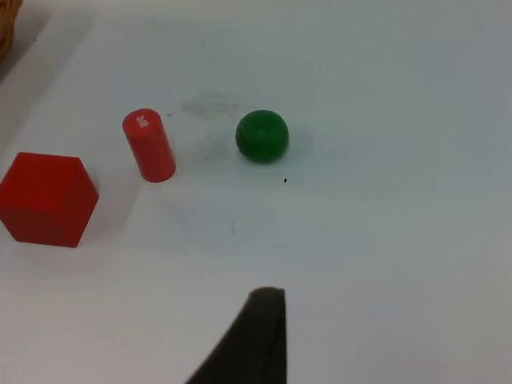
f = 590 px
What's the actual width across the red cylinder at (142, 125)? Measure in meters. 0.027
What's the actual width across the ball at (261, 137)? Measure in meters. 0.044
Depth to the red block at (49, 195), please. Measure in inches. 16.8
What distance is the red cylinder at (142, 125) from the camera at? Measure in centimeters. 45.4
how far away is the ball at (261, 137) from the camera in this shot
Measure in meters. 0.486
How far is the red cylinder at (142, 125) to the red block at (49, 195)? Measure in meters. 0.082
